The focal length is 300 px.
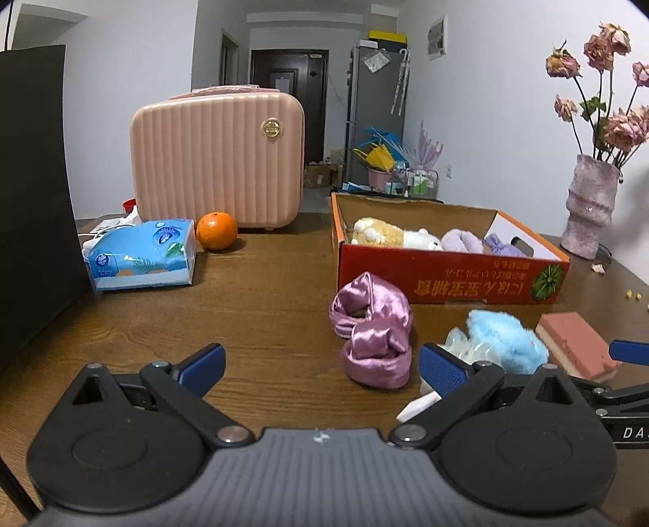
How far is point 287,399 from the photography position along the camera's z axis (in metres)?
0.21

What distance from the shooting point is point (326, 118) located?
167.08 inches

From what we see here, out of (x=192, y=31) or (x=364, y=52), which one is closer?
(x=192, y=31)

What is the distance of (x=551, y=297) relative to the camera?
0.34 m

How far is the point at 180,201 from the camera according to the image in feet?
1.53

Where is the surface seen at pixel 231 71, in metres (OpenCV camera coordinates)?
(-1.201, -2.618, 3.206)

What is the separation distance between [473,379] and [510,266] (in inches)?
11.45

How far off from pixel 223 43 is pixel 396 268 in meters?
3.87

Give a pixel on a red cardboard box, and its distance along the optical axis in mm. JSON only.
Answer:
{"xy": [446, 275], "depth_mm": 317}

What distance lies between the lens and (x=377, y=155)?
250.2cm

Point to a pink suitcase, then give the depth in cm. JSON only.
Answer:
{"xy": [219, 158], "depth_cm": 43.7}

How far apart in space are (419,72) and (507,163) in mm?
1608

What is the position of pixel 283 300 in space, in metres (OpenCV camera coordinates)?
(-0.044, 0.032, 0.335)

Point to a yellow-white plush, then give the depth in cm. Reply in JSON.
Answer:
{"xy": [390, 237], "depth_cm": 37.5}

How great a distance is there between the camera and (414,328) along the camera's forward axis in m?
0.30

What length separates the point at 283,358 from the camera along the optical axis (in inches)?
10.02

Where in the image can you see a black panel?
[33,194]

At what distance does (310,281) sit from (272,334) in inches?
4.29

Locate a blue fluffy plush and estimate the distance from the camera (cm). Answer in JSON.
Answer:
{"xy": [503, 344], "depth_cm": 19.7}

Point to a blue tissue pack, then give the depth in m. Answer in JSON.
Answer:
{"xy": [142, 255], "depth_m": 0.311}

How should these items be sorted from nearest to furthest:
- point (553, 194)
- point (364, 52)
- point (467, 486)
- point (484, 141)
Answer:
1. point (467, 486)
2. point (553, 194)
3. point (484, 141)
4. point (364, 52)

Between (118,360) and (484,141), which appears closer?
(118,360)

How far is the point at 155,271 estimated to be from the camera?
0.32 m
